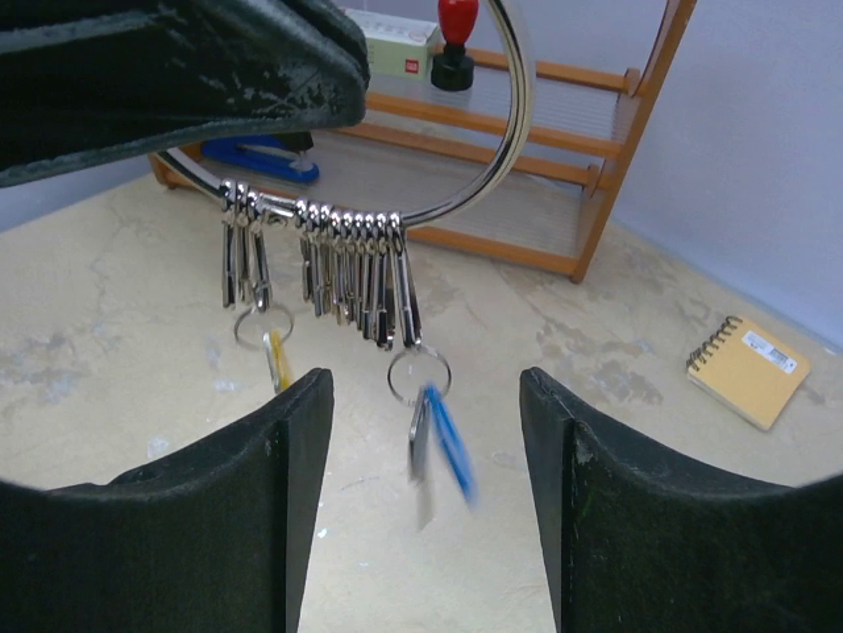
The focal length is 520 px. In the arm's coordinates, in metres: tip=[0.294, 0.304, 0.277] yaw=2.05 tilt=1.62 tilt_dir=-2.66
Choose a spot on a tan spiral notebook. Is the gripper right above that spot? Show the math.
Tan spiral notebook: at (754, 372)
Going straight down, the gripper lands at: (407, 607)
Offset right in the picture ≈ 0.316 m
Offset up in the picture ≈ 0.195 m
Picture right, in the arm's axes = (cos(yaw), sin(yaw)) = (cos(2.05), sin(2.05)) = (-0.461, 0.887)
Picture up, in the arm's axes = (-sin(yaw), cos(yaw)) = (-0.887, -0.461)
Move = offset right * picture right + offset up * picture up = 0.316 * (-0.461, 0.887) + 0.195 * (-0.887, -0.461) = (-0.319, 0.190) m
Goal = tip + move = (0.294, 0.304) + (-0.319, 0.190) = (-0.025, 0.494) m
Distance to move = sqrt((-0.319)^2 + 0.190^2) = 0.371 m
Lined up (within 0.02 m)? 0.371 >= 0.02, so no
